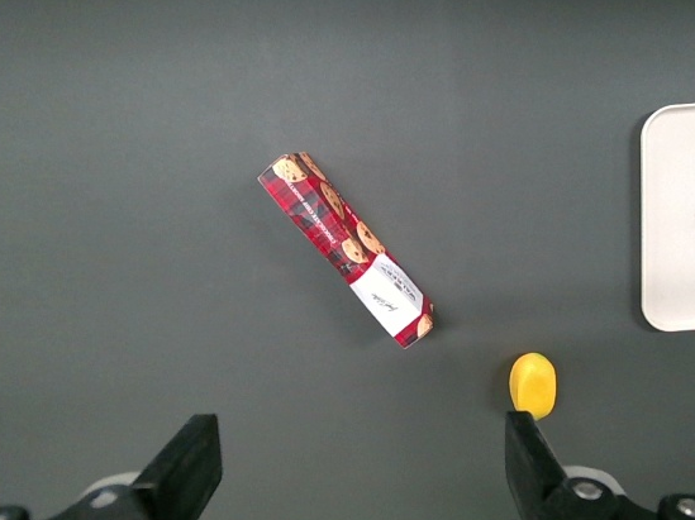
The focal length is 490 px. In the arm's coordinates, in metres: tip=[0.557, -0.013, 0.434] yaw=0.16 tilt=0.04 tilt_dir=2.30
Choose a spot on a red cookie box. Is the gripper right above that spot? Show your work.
Red cookie box: at (294, 180)
Where the gripper would land: (390, 254)
Error right in the picture ≈ -0.093 m
Error up in the picture ≈ 0.086 m
Picture right, in the arm's axes = (cos(yaw), sin(yaw)) = (cos(0.16), sin(0.16)) = (0.987, 0.159)
Picture up, in the arm's axes = (-sin(yaw), cos(yaw)) = (-0.159, 0.987)
Move = error right × picture right + error up × picture up = -0.093 × (0.987, 0.159) + 0.086 × (-0.159, 0.987) = (-0.105, 0.070) m
New position = tip + move = (0.557, -0.013) + (-0.105, 0.070) = (0.452, 0.057) m
Length of the move = √((-0.105)² + 0.070²) = 0.126 m
Lined up (within 0.02 m)? 0.126 ≥ 0.02, so no
